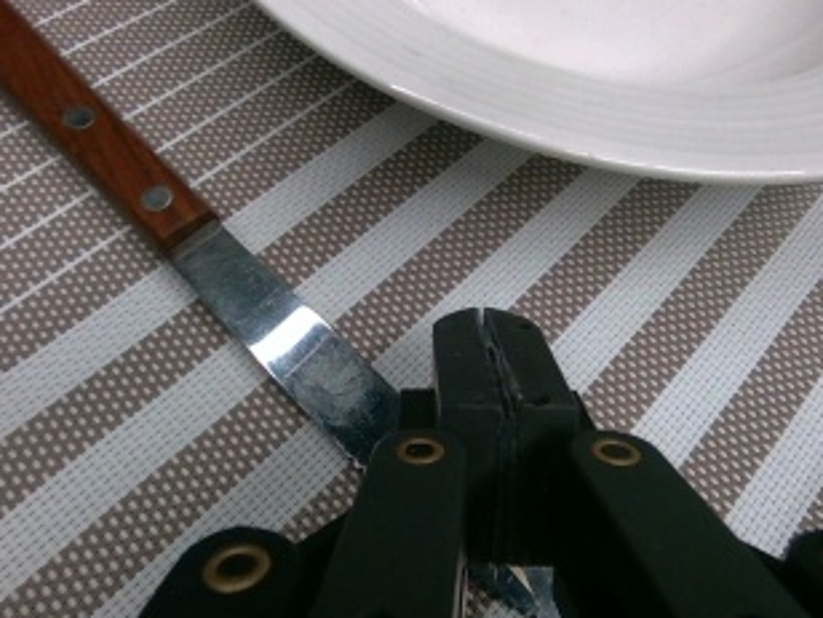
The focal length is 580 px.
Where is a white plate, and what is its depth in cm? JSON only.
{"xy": [802, 100], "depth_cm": 11.3}
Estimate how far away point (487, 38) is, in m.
0.147
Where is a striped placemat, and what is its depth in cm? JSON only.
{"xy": [762, 317], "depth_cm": 12.6}
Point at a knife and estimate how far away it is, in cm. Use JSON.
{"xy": [330, 381], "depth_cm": 11.0}
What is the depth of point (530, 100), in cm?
10.2
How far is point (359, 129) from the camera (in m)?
0.137
